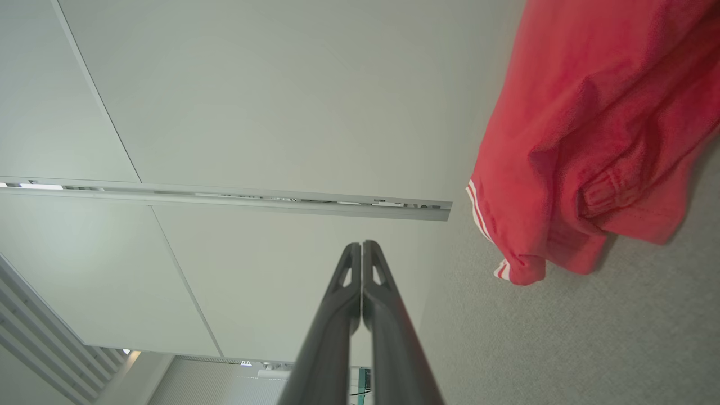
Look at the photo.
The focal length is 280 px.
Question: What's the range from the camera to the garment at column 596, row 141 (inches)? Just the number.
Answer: 6.3

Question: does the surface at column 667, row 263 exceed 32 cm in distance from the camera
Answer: no

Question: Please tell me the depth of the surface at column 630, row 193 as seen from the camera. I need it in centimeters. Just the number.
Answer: 15.7

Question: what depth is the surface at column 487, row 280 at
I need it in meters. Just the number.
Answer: 0.315

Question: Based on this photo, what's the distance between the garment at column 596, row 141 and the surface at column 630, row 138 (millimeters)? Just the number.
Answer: 16

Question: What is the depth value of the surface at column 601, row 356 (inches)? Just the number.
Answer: 6.6

